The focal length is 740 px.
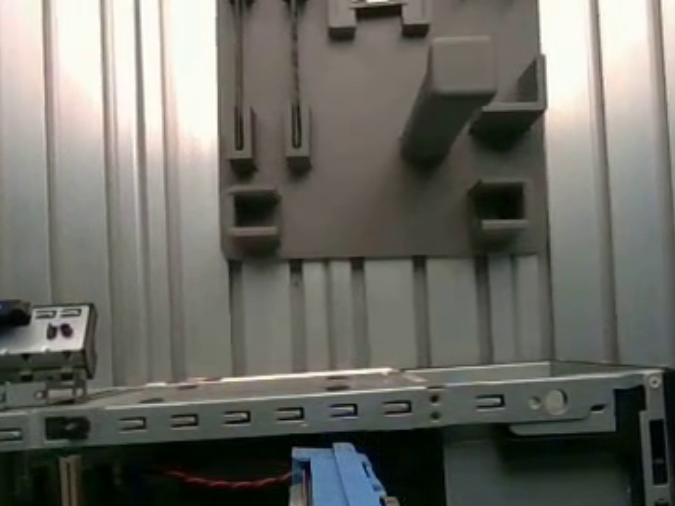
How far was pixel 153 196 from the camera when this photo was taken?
48.4cm

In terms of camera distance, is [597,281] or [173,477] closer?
[173,477]

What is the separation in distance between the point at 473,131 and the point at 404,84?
0.054m

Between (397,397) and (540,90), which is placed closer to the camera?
(397,397)

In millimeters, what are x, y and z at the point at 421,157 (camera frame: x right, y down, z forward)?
(52, -60, 479)

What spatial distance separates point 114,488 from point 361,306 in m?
0.194

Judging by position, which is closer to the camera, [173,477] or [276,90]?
[173,477]

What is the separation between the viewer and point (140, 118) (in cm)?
49.2

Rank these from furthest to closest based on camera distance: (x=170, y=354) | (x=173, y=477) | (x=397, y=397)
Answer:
1. (x=170, y=354)
2. (x=173, y=477)
3. (x=397, y=397)

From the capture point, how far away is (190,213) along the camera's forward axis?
1.585ft

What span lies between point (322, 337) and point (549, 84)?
0.220 metres

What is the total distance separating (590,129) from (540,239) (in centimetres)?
8.0

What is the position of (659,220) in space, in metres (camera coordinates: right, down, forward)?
(0.205, -0.020, 0.485)

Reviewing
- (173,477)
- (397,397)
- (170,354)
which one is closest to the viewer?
(397,397)

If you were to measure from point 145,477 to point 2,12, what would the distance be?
0.327m

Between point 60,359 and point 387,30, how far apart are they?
0.295m

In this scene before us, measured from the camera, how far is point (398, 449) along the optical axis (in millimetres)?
443

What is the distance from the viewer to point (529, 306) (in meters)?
0.477

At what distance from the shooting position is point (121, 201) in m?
0.484

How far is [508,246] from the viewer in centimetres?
47.6

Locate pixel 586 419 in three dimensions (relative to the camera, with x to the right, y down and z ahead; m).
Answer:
(0.101, 0.068, 0.300)

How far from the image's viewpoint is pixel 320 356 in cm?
47.1

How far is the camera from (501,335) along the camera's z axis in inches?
18.69
